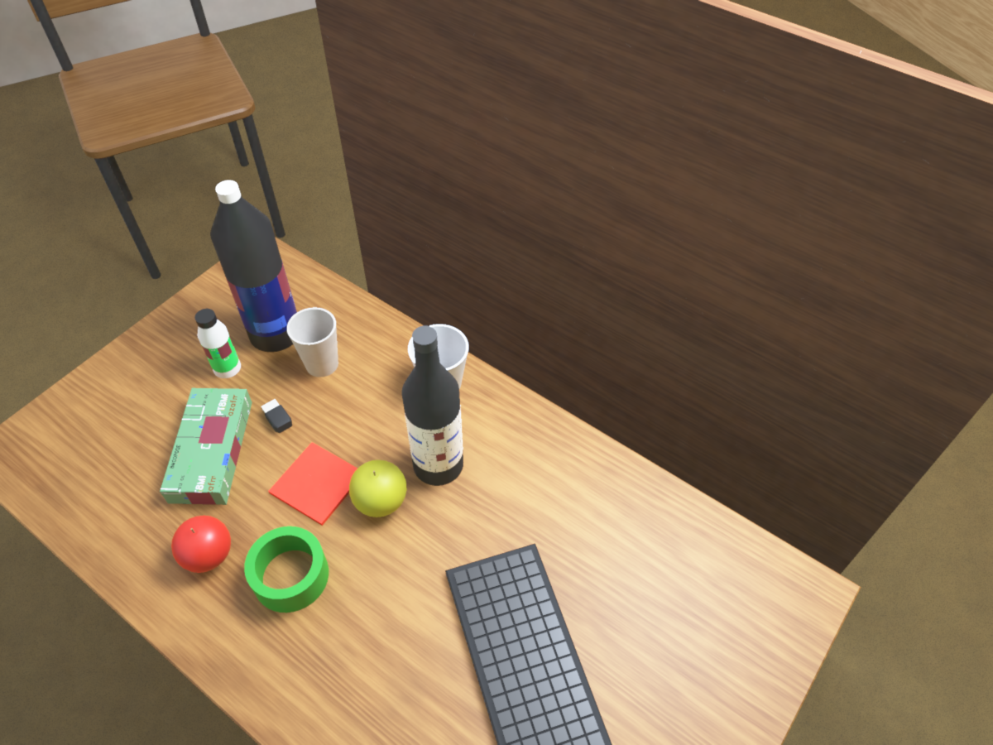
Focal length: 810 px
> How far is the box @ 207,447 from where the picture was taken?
About 119 cm.
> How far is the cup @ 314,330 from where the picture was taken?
About 130 cm.
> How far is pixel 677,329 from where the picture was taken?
About 135 cm.
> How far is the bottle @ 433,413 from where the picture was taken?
About 104 cm.
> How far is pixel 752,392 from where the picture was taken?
About 134 cm.
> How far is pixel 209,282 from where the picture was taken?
About 144 cm.
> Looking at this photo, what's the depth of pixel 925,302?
About 103 cm.
